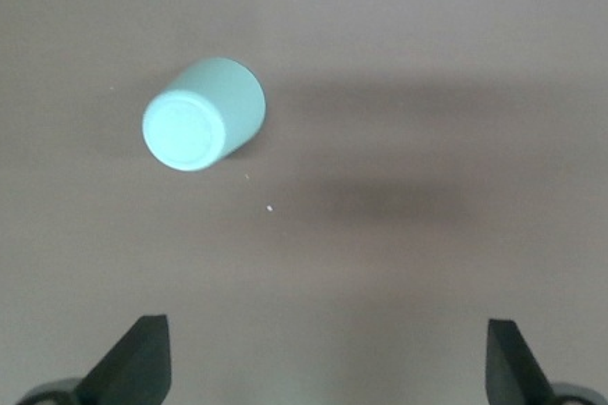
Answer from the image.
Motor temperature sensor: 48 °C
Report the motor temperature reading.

The motor temperature is 48 °C.

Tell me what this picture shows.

A pale mint-green cup lies on a plain greyish surface, with two dark gripper fingers visible at the bottom of the view.

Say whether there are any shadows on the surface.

Yes, there are soft, blurry shadows on the surface.

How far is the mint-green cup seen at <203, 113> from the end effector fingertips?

223mm.

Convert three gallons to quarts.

Three gallons is 12 quarts.

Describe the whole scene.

The camera looks down at a smooth, grey-brown surface with soft shadows and a few tiny pale specks. A light mint-green cup is in the upper left, with its base turned towards the camera. Two dark gripper fingers reach in from the bottom left and bottom right, and there is nothing between them.

